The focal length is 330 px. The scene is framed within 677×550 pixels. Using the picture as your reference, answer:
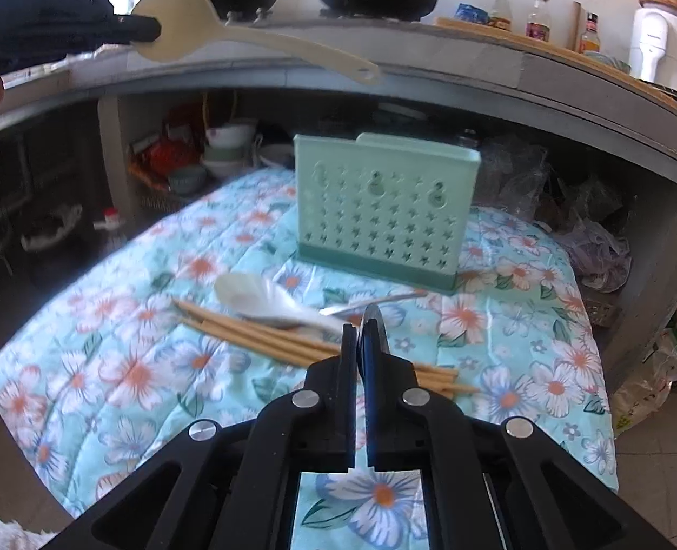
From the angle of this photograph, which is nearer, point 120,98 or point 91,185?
point 120,98

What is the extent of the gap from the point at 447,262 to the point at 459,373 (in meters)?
0.12

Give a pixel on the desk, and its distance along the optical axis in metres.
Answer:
[91, 382], 0.199 metres

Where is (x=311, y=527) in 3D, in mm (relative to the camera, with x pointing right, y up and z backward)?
(-18, -143, -148)

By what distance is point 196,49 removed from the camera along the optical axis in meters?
0.17

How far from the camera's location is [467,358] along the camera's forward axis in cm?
26.3

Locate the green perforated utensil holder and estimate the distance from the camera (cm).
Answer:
[385,209], 32.0 cm

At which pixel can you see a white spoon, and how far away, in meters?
(264, 301), 0.310 meters

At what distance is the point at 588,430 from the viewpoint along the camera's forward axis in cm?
19.8

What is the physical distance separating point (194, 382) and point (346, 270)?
0.20 metres

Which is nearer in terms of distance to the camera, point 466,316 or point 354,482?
point 354,482

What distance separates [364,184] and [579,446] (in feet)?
1.02

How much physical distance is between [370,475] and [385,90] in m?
0.49

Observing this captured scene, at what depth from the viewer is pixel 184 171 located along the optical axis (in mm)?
826

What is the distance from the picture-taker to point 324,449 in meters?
0.07

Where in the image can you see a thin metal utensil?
(372, 311)

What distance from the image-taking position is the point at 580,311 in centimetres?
32.8

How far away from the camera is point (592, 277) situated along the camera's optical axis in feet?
1.84

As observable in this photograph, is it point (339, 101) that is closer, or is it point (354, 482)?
point (354, 482)

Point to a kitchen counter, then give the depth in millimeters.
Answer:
[469, 68], 353 millimeters

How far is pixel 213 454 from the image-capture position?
6.1cm

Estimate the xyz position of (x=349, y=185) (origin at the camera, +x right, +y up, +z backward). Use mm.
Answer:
(10, 88, -323)
